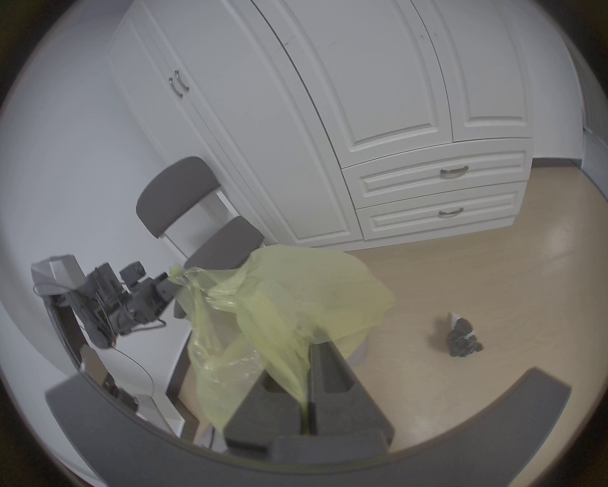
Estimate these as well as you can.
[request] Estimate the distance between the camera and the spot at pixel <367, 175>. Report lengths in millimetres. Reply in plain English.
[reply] From the lens, the spot at pixel <367, 175> is about 534 mm away.
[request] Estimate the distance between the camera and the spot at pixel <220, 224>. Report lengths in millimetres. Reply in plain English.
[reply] From the lens, the spot at pixel <220, 224> is about 942 mm away.
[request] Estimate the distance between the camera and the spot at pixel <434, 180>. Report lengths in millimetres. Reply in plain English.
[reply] From the lens, the spot at pixel <434, 180> is about 470 mm away.
